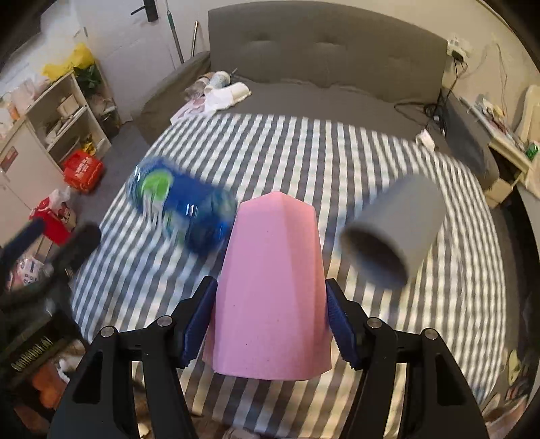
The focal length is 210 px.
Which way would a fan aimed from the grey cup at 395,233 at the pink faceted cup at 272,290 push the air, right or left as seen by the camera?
left

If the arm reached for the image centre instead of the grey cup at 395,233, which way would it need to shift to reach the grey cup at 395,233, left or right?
right

